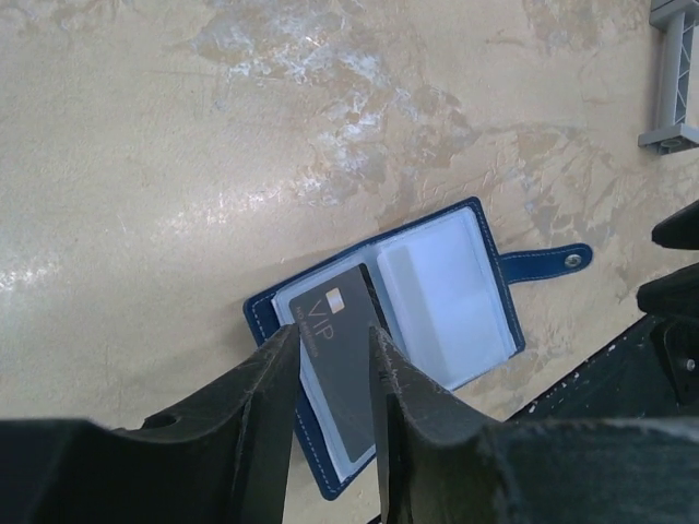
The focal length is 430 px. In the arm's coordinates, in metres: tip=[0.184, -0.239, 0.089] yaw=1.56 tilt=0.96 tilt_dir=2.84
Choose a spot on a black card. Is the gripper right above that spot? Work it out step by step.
Black card: pixel (333, 313)
Where the gripper would land: (281, 320)
Gap right in the picture ≈ 0.022 m
Gap up in the picture ≈ 0.004 m
Picture right, in the arm's axes = (cos(yaw), sin(yaw)) = (cos(1.56), sin(1.56)) = (0.011, 1.000)
Picture up, in the arm's axes = (-sin(yaw), cos(yaw)) = (-1.000, 0.011)
Move = gap right · picture right + gap up · picture up = 0.022 · (0.011, 1.000) + 0.004 · (-1.000, 0.011) = (-0.004, 0.022) m
New position = tip + move = (0.184, -0.239) + (-0.004, 0.022) = (0.180, -0.217) m
Length of the move = √((-0.004)² + 0.022²) = 0.022 m
Lined up (within 0.02 m)? 0.022 ≥ 0.02, so no
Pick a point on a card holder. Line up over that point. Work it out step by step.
Card holder: pixel (438, 272)
Where the gripper would land: (281, 320)
Gap right in the picture ≈ 0.082 m
Gap up in the picture ≈ 0.026 m
Picture right, in the arm's axes = (cos(yaw), sin(yaw)) = (cos(1.56), sin(1.56)) = (0.011, 1.000)
Picture up, in the arm's axes = (-sin(yaw), cos(yaw)) = (-1.000, 0.011)
Move = gap right · picture right + gap up · picture up = 0.082 · (0.011, 1.000) + 0.026 · (-1.000, 0.011) = (-0.025, 0.082) m
New position = tip + move = (0.184, -0.239) + (-0.025, 0.082) = (0.159, -0.157) m
Length of the move = √((-0.025)² + 0.082²) = 0.086 m
Lined up already (within 0.02 m)? 0.086 ≥ 0.02, so no
